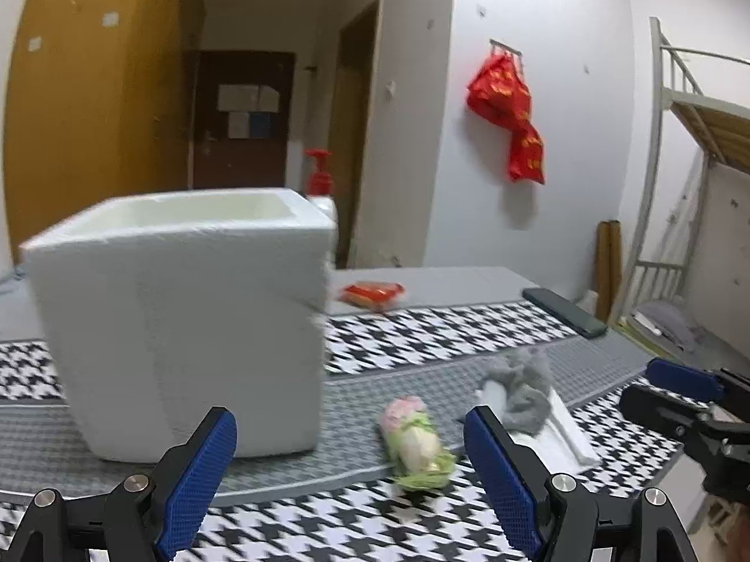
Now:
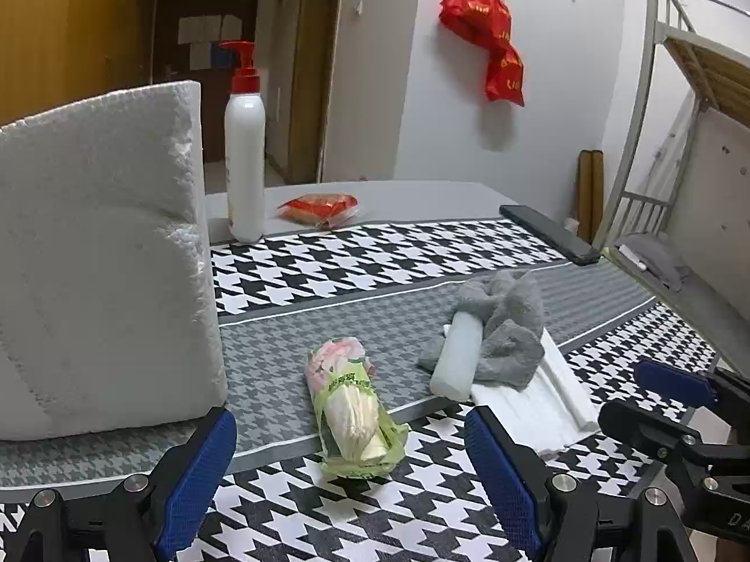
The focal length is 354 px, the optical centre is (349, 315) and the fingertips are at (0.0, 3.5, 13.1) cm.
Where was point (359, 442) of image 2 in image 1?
[428, 461]
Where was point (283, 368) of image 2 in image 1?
[359, 419]
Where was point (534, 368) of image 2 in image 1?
[544, 420]
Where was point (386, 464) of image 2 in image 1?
[442, 478]
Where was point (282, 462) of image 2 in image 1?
[364, 483]
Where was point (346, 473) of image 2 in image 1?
[416, 484]
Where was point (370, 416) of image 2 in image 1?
[434, 446]
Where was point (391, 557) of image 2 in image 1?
[444, 546]
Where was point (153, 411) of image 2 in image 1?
[264, 445]
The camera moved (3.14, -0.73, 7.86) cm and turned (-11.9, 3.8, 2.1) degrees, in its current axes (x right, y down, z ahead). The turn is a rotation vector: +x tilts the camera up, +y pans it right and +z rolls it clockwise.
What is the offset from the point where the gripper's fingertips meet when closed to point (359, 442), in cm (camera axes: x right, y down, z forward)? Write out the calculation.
In image 1: (428, 461)
Lens distortion: too large to triangulate
Depth ≈ 13.7 cm
Right of the camera ≈ 0.4 cm
Down from the camera ≈ 5.2 cm
Offset = (right, down, depth) - fingertips = (0.4, 5.2, 13.7) - (0.0, 3.5, 13.1) = (0.4, 1.7, 0.6) cm
If I closed now, would that point be between the fingertips? maybe
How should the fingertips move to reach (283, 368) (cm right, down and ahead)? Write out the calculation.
In image 1: (359, 419)
Lens distortion: small
Without the rotation = (359, 419) rotated by (11.9, -3.8, -2.1) degrees = (338, 343)
Disparity in x = 338 - 283 = 55 px
Pixels from centre = 338 - 349 = -11 px
Depth = (focal length * move right - pixels from centre * move ahead) / disparity = (354 * 3.14 - (-11) * 7.86) / 55 = (1111.56 - (-86.46)) / 55 = 1198.02 / 55 = 21.8 cm
Right of the camera = (x - centre x) * depth / focal length = (283 - 349) * 21.8 / 354 = -4.1 cm
Down from the camera = (y - centre y) * depth / focal length = (368 - 315) * 21.8 / 354 = 3.3 cm
Offset = (right, down, depth) - fingertips = (-4.1, 3.3, 21.8) - (0.0, 3.5, 13.1) = (-4.1, -0.2, 8.7) cm
If I closed now, would that point be between the fingertips? no
